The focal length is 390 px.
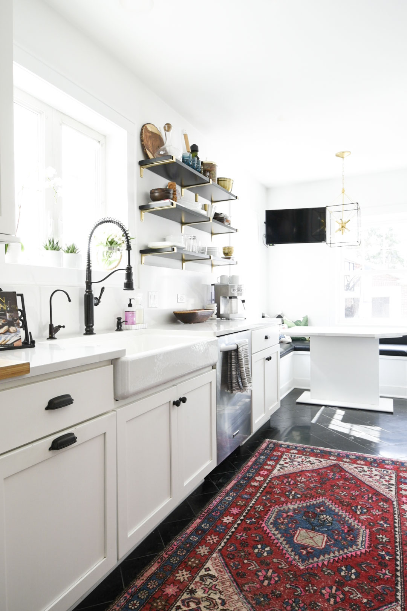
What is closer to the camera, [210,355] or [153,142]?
[210,355]

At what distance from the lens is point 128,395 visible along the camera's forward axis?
144 cm

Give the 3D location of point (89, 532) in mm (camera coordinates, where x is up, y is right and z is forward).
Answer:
(-750, -378, 1300)

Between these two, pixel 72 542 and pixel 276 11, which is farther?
pixel 276 11

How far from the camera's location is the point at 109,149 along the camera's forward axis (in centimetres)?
269

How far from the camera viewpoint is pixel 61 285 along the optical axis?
82.0 inches

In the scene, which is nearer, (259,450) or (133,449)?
(133,449)

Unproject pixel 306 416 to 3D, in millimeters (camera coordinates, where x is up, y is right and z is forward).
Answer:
(-1024, 951, 3645)

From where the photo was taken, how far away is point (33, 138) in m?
2.17

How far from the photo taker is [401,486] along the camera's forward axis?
7.40ft

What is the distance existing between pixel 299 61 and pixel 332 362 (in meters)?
2.65

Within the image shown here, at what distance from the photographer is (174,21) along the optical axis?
224 cm

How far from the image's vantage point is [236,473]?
8.04 feet

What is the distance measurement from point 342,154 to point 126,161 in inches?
112

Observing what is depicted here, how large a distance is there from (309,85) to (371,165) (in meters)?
2.28

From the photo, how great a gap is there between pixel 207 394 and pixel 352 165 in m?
3.96

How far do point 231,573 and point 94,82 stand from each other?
2.66 meters

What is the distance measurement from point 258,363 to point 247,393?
297mm

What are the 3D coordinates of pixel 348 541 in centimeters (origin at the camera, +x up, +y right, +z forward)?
(-105, 64, 175)

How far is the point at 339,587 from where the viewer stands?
1.47 m

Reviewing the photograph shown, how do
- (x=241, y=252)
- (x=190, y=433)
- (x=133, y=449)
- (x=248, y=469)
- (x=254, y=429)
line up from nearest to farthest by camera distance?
(x=133, y=449) < (x=190, y=433) < (x=248, y=469) < (x=254, y=429) < (x=241, y=252)

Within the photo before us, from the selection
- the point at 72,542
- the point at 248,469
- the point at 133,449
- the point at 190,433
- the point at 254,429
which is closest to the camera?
the point at 72,542

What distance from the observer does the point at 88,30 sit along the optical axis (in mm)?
2279
